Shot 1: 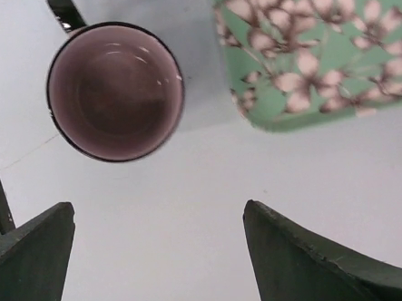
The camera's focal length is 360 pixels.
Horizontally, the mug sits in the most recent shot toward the left.
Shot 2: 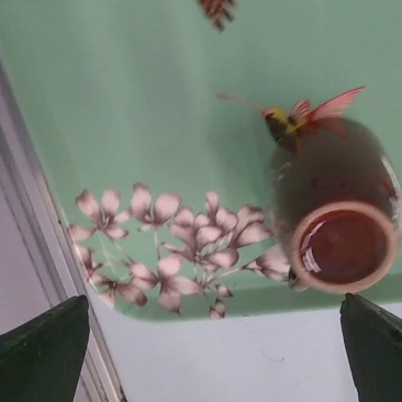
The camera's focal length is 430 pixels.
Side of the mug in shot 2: right.
